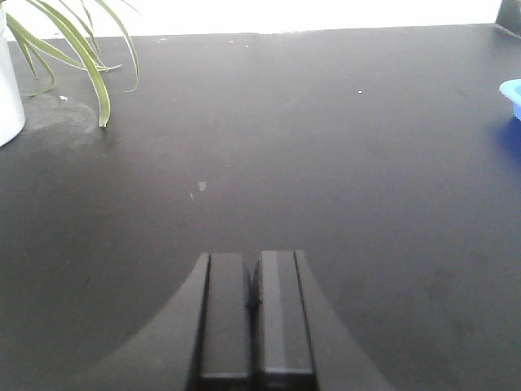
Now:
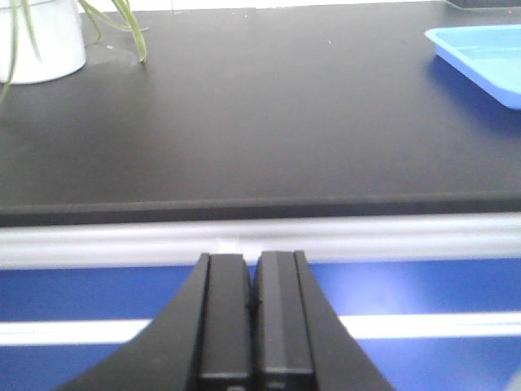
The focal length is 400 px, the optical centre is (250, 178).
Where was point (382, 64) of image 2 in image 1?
[441, 134]
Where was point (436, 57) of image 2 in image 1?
[515, 120]
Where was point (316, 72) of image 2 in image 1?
[348, 149]
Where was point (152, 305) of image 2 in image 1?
out of view
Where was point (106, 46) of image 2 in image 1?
[59, 97]
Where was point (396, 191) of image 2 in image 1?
out of view
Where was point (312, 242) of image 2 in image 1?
out of view
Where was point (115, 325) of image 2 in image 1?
out of view
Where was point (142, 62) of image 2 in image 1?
[102, 127]
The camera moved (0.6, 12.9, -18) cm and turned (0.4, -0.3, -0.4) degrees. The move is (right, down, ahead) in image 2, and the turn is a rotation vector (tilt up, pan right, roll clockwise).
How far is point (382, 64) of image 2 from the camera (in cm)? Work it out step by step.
Same point in image 1: (441, 134)
Lens distortion: small
Without the rotation = (441, 134) rotated by (-0.4, 0.3, 0.4) degrees = (444, 138)
Shift in y = 138 − 64 = 74 px
Pixels from centre = 138 − 178 = -40 px
Depth = (focal length × move down − pixels from centre × move ahead) ÷ shift = (400 × 12.9 − (-40) × (-18)) ÷ 74 = (5160 − 720) ÷ 74 = 4440 ÷ 74 = 60.0 cm
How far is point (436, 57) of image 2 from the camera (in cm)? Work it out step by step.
Same point in image 1: (515, 120)
Lens distortion: small
Without the rotation = (515, 120) rotated by (-0.4, 0.3, 0.4) degrees = (518, 125)
Shift in x = 518 − 436 = 82 px
Pixels from centre = 518 − 250 = 268 px
Depth = (focal length × move right − pixels from centre × move ahead) ÷ shift = (400 × 0.6 − 268 × (-18)) ÷ 82 = (240 − (-4824)) ÷ 82 = 5064 ÷ 82 = 61.8 cm
